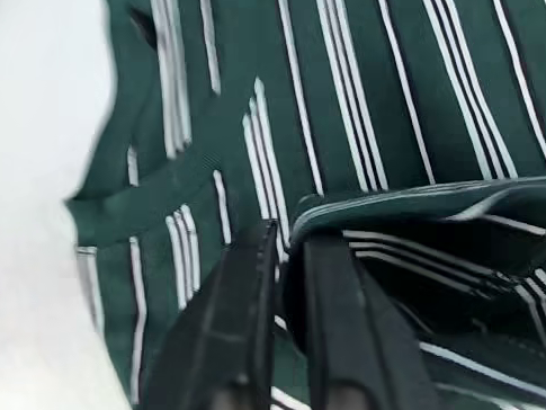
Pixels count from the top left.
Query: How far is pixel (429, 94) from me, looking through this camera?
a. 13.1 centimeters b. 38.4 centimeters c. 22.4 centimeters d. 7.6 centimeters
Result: a.
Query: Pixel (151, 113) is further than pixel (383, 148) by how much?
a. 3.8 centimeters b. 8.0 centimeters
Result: a.
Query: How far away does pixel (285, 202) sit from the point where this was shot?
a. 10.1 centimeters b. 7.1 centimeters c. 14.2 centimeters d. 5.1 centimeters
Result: c.
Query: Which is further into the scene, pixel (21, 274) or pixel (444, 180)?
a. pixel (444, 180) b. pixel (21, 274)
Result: b.
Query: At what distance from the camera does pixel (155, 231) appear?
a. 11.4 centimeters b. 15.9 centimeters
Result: b.
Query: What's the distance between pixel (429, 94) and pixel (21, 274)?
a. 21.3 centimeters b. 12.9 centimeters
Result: a.
